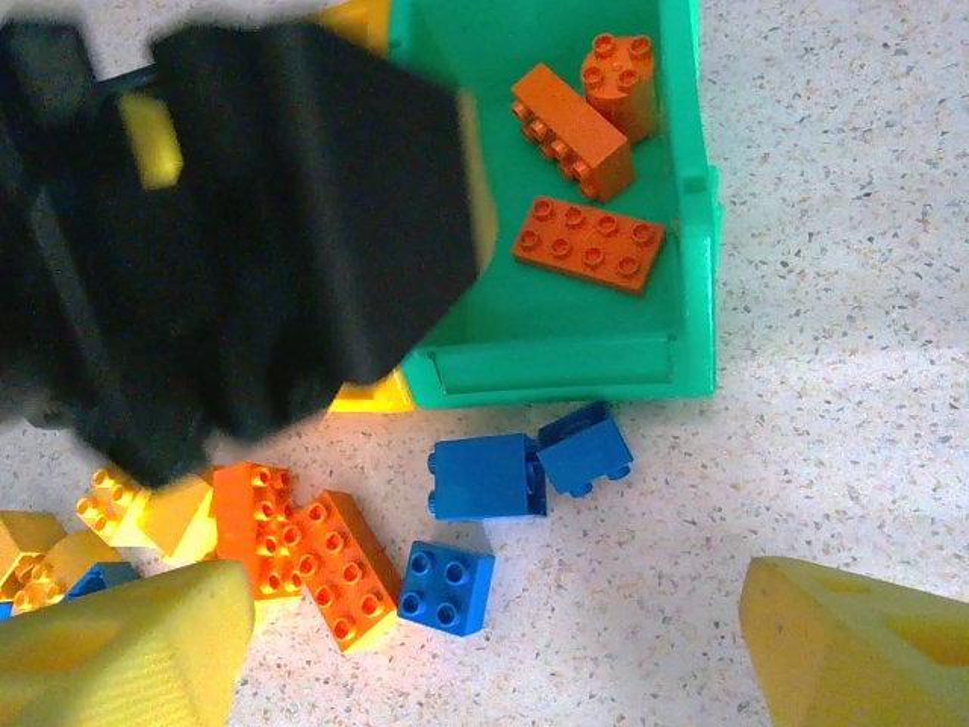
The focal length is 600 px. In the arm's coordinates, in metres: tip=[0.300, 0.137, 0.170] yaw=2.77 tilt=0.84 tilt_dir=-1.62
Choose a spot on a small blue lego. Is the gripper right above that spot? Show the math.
Small blue lego: at (486, 476)
Where the gripper would land: (628, 578)
Offset right in the picture ≈ -0.047 m
Offset up in the picture ≈ 0.038 m
Picture right, in the arm's axes = (cos(yaw), sin(yaw)) = (cos(2.77), sin(2.77)) = (-0.932, 0.363)
Picture up, in the arm's axes = (-sin(yaw), cos(yaw)) = (-0.363, -0.932)
Move = offset right × picture right + offset up × picture up = -0.047 × (-0.932, 0.363) + 0.038 × (-0.363, -0.932) = (0.030, -0.052) m
Target = tip + move = (0.300, 0.137) + (0.030, -0.052) = (0.330, 0.085) m
Length of the move = √(0.030² + (-0.052)²) = 0.060 m
Lined up (within 0.02 m)? 0.060 ≥ 0.02, so no
